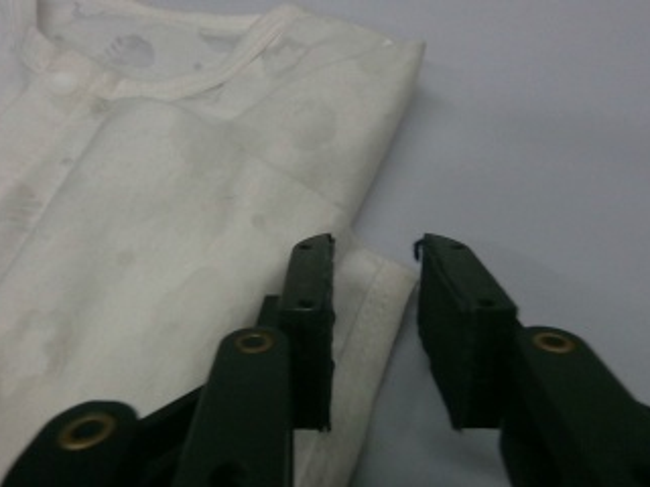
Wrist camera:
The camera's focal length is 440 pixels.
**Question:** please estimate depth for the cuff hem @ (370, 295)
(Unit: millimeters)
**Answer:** The cuff hem @ (370, 295) sits about 90 millimeters away.

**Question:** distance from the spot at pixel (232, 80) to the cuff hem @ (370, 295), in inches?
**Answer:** Estimated: 3.3 inches.

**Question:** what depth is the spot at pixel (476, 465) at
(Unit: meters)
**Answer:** It's about 0.091 meters away.

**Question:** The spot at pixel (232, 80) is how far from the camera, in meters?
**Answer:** Roughly 0.134 meters.

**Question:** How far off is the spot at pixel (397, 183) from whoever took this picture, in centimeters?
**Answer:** Roughly 11.7 centimeters.

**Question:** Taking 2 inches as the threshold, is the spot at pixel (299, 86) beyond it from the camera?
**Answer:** yes

